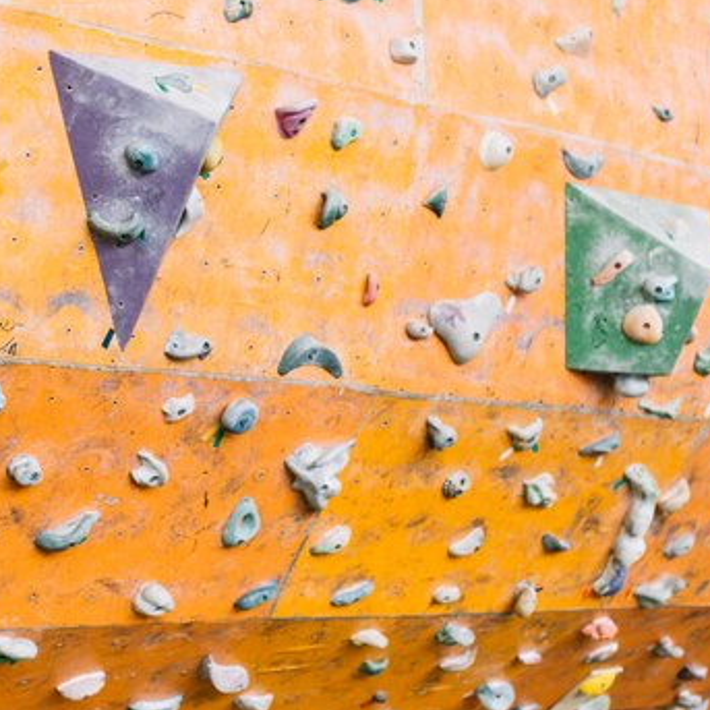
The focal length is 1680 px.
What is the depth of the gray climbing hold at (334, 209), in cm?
328.3
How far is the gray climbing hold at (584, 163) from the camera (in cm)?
364.8
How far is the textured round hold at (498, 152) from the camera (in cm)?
350.0
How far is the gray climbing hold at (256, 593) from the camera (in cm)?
362.9
